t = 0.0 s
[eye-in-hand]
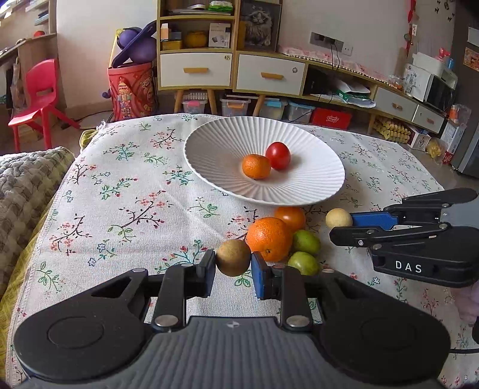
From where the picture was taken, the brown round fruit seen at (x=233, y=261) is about 142 millimeters away.
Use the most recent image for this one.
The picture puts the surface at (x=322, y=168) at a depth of 283 millimeters.
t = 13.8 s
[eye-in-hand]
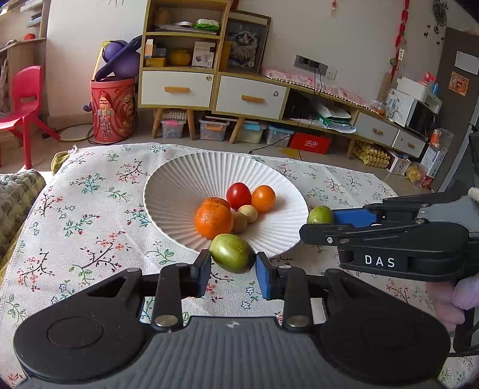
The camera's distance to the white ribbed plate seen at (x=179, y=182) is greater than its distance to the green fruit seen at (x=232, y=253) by 155 millimeters.
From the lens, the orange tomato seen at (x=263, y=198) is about 285 millimeters away.
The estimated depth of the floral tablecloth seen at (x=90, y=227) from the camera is 234 millimeters.
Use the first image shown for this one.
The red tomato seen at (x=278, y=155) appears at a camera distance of 289 millimeters.
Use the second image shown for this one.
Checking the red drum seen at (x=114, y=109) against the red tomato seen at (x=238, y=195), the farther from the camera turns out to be the red drum.
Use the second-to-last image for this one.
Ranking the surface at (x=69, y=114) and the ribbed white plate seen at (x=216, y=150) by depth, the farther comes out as the surface at (x=69, y=114).
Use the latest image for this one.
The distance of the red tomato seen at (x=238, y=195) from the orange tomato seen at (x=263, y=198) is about 32 millimeters.
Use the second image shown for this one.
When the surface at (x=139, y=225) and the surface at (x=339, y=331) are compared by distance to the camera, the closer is the surface at (x=339, y=331).
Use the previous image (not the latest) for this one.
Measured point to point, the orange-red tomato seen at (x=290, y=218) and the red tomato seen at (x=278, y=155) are 107 millimeters apart.
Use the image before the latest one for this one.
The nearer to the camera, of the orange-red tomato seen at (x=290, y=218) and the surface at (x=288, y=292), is the surface at (x=288, y=292).
